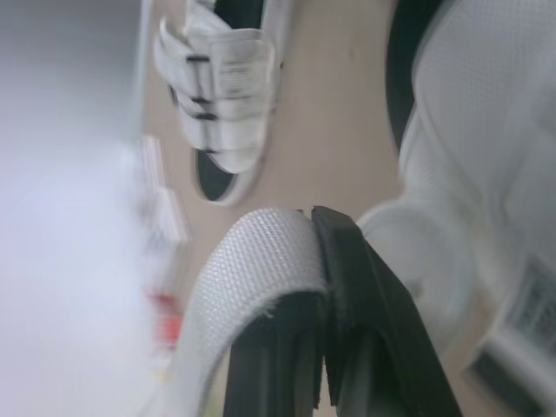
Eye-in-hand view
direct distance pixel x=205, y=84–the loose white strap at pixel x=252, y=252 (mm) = 190
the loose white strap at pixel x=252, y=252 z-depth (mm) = 63
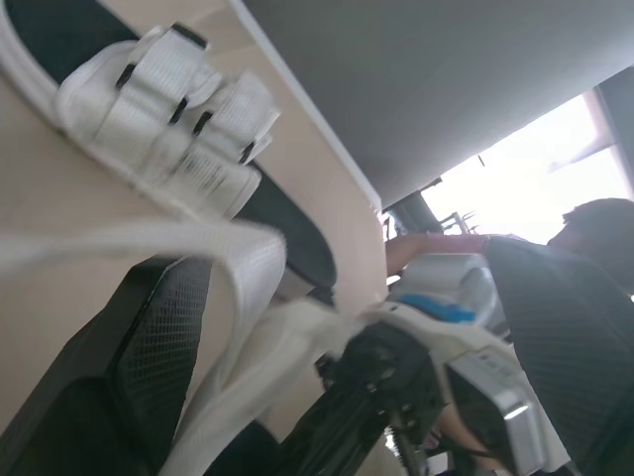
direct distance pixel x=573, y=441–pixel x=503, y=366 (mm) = 97
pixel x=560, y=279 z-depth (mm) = 73
